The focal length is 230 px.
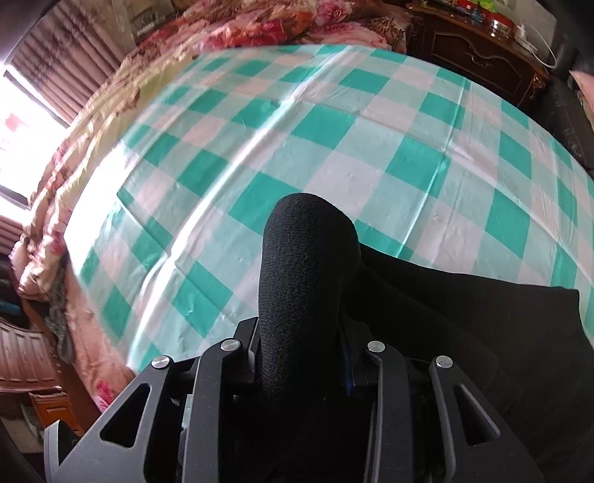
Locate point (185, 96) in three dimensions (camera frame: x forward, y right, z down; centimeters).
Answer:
(32.5, -21.6, -28.6)

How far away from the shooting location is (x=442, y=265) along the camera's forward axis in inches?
6.44

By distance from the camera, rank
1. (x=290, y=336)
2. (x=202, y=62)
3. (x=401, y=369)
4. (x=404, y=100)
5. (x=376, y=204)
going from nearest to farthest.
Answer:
(x=401, y=369), (x=290, y=336), (x=376, y=204), (x=404, y=100), (x=202, y=62)

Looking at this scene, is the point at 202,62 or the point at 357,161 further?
the point at 202,62

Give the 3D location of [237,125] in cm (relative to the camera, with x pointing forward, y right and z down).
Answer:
(27.2, -8.4, -16.6)

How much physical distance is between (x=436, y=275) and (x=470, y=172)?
0.12 meters

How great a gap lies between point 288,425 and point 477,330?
0.16m

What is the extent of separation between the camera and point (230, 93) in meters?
0.30

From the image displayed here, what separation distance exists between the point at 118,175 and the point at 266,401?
419mm

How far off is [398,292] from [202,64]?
58.9 centimetres

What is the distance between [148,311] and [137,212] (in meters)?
0.14

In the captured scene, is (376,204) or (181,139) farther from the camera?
(181,139)

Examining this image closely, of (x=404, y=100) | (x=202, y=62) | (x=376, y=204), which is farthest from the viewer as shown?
(x=202, y=62)

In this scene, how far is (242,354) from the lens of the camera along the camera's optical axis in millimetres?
79

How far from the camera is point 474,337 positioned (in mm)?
131

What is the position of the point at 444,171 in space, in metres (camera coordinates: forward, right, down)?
(0.187, 0.146, -0.077)

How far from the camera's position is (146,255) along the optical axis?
0.774 ft

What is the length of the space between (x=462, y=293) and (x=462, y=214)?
0.248 feet

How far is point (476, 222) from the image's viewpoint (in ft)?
0.55

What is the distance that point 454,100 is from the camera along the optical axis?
0.685 feet

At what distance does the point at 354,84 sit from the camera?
0.25 m

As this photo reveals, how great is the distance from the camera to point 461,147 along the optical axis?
0.19 meters
